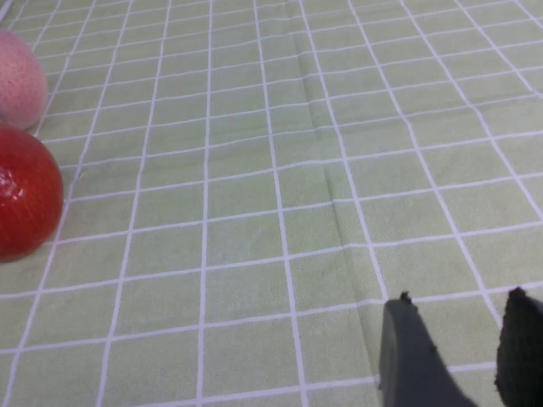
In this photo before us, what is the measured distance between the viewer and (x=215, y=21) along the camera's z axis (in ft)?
1.78

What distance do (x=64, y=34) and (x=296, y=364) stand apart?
19.04 inches

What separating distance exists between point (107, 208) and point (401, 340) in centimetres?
28.2

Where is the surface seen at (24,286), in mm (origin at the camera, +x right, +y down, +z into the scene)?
(-145, 49, 298)

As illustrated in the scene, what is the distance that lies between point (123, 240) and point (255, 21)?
306 millimetres

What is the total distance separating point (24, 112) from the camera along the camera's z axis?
0.40 metres

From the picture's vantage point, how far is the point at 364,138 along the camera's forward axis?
0.36 metres

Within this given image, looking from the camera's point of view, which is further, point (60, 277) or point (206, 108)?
point (206, 108)

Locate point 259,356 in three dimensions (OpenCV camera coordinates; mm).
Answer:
(-6, 74, 245)

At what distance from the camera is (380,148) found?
0.35m

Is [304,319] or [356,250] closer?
[304,319]

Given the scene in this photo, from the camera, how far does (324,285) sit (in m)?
0.27

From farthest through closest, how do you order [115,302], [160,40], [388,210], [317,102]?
[160,40] → [317,102] → [388,210] → [115,302]

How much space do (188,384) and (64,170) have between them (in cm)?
21.2

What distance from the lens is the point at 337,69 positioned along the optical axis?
43.4 centimetres

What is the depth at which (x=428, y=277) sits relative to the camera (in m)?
0.27

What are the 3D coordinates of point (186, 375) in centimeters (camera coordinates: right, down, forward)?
(-4.0, 8.2, 24.3)

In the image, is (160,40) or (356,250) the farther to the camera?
(160,40)

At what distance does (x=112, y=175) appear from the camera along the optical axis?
36.8 cm

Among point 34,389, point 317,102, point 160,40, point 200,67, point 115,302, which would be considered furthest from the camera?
point 160,40

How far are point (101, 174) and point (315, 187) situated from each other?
6.21 inches

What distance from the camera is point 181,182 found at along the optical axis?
1.155ft

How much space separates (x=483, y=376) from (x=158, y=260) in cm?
18.1
